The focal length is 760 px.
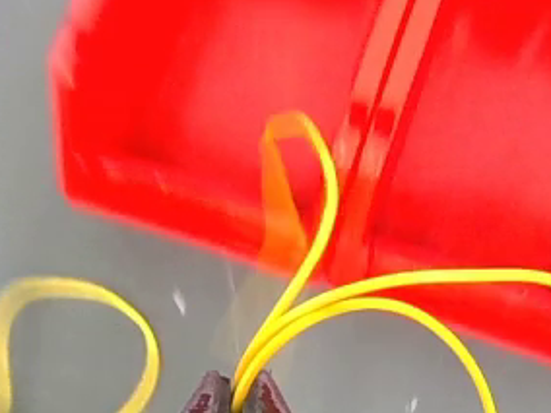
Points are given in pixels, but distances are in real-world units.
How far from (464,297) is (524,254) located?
0.060 m

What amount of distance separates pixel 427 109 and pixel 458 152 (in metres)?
0.026

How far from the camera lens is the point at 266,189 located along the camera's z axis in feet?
1.199

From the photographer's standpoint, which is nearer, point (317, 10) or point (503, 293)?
point (503, 293)

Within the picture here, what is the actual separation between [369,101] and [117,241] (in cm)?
14.6

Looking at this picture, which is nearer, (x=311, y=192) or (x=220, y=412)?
(x=220, y=412)

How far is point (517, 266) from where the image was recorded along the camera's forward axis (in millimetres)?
345

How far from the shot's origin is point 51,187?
0.378m

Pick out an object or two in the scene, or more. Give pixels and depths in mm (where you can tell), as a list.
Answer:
- red bin [550, 64]: 371 mm
- thin yellow cable [472, 287]

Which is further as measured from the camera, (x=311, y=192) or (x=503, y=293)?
(x=311, y=192)

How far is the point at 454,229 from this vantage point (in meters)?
0.352

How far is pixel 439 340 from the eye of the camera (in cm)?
34.2

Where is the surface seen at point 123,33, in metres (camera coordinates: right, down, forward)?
(-0.063, -0.071, 0.322)

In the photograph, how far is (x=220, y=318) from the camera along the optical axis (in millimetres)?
353

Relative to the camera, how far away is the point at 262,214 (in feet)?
1.040

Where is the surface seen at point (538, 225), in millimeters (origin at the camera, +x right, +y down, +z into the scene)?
(120, 9, 350)

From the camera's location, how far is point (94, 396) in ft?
1.138

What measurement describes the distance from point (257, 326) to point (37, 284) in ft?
0.358
